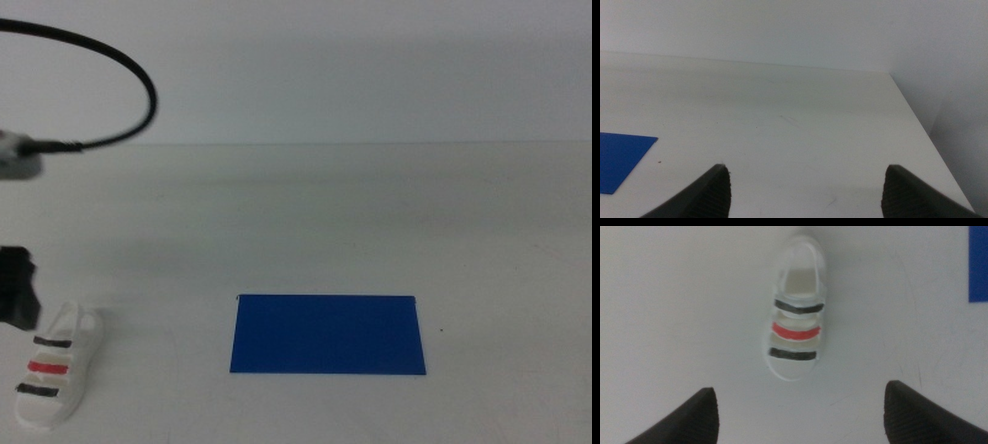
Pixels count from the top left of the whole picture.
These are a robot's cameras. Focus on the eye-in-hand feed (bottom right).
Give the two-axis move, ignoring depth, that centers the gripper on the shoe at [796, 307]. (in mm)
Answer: 3 mm to the left and 13 mm up in the gripper frame.
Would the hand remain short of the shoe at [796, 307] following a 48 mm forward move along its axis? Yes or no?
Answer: yes
